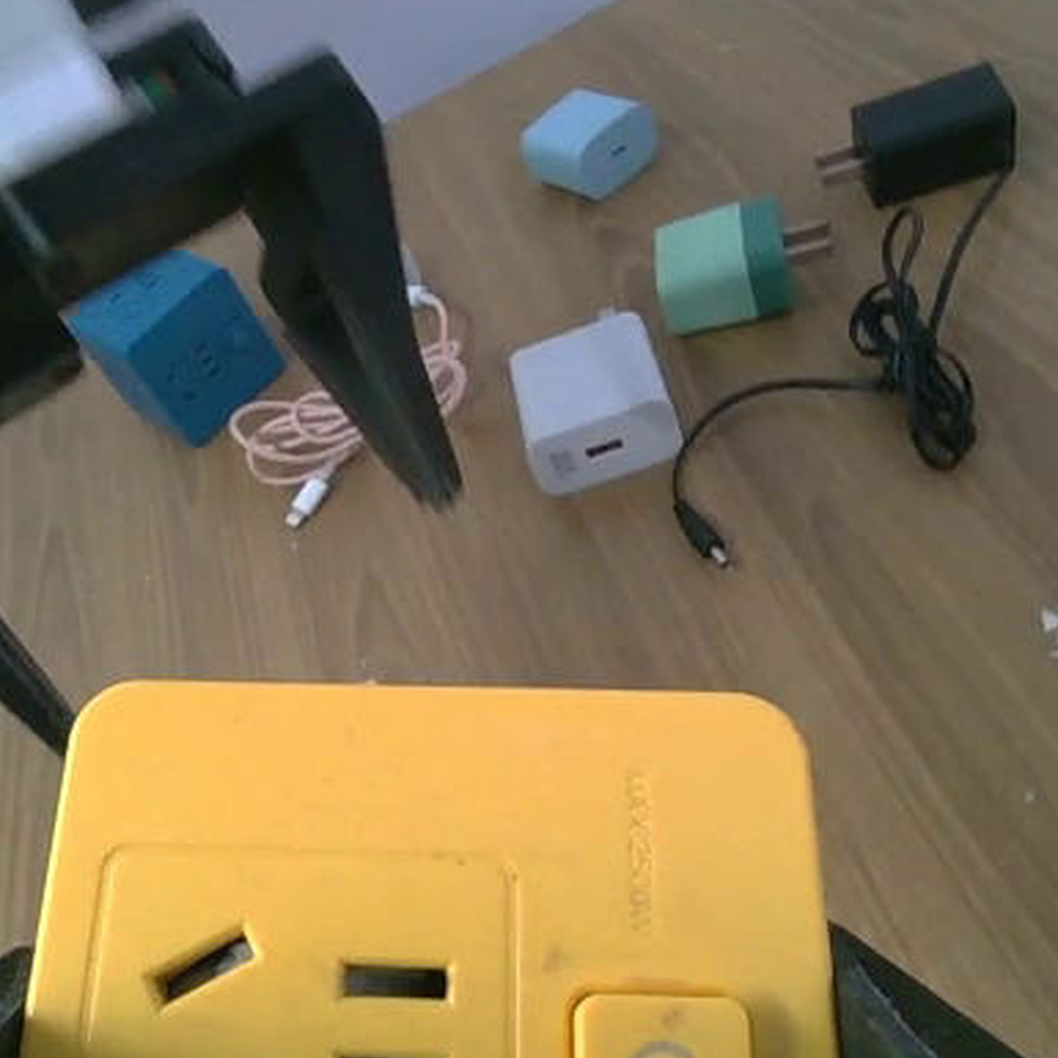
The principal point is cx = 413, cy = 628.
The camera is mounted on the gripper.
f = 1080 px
Query: From the gripper camera's point of view, where exactly is the plug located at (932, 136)? Please answer with x, y, z in mm using the axes x right, y down, z forward.
Result: (185, -175, 379)
